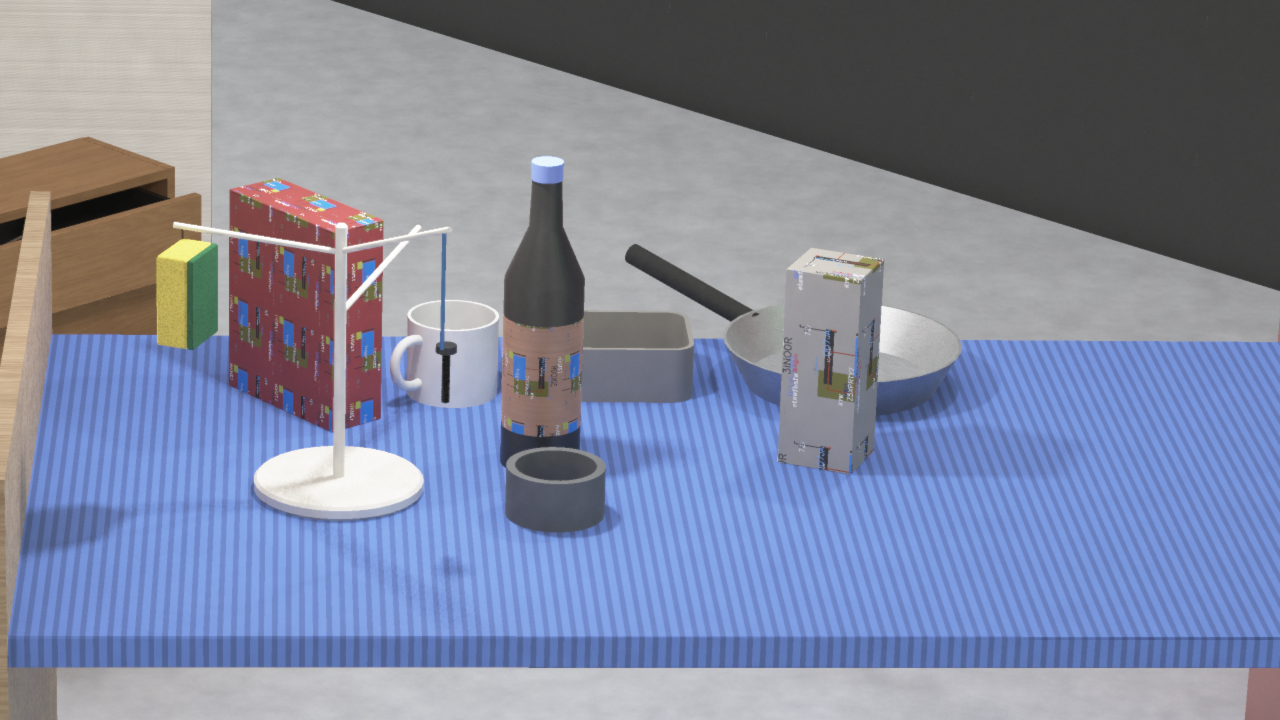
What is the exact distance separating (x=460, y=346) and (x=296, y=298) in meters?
0.17

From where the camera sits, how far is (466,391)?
4.44 m

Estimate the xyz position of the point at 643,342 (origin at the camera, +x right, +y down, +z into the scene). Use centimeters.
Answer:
(0.4, -1.8, 456.9)

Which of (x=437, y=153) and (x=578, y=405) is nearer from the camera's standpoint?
(x=578, y=405)

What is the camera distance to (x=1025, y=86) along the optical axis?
7110 millimetres

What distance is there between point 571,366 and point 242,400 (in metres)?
0.38

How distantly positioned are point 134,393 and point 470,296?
7.481 ft

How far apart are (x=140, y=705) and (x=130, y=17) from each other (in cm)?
130.6

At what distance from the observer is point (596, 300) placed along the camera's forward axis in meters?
6.72

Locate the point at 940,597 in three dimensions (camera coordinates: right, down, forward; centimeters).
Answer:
(26.9, 21.3, 403.9)

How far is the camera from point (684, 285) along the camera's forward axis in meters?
4.64

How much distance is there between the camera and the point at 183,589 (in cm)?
400.0

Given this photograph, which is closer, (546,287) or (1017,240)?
(546,287)

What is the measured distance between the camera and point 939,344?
4572mm

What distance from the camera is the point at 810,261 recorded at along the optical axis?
4.29 m

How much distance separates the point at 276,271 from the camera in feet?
14.37

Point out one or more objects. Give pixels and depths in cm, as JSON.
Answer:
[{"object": "sponge", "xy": [187, 294], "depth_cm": 407.5}, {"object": "bolt", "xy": [446, 353], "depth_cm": 405.8}]

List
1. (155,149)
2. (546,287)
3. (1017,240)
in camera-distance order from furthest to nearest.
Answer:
1. (1017,240)
2. (155,149)
3. (546,287)
